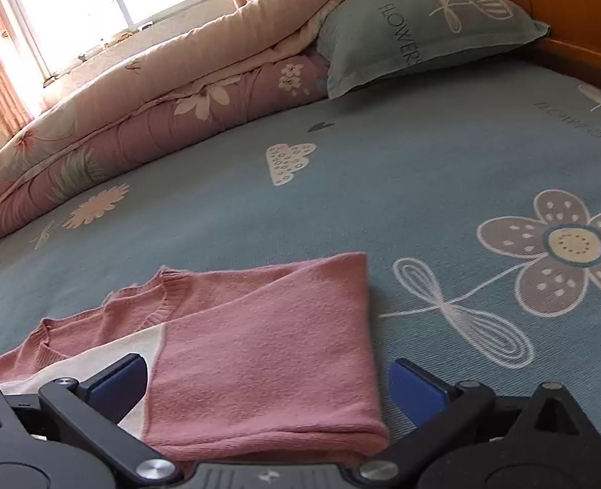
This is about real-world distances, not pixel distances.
d(the spot at pixel (37, 364), the spot at pixel (179, 456))	24.8 centimetres
d(the spot at pixel (491, 73), the spot at pixel (180, 334))	65.3 centimetres
d(the spot at pixel (498, 264), the spot at pixel (570, 441))	21.9 centimetres
the spot at pixel (498, 264) range from camera	25.3 centimetres
nearer to lens (the spot at pixel (554, 48) / the spot at pixel (37, 364))	the spot at pixel (37, 364)
sensor-to-spot at pixel (180, 334) distance	28.1 centimetres
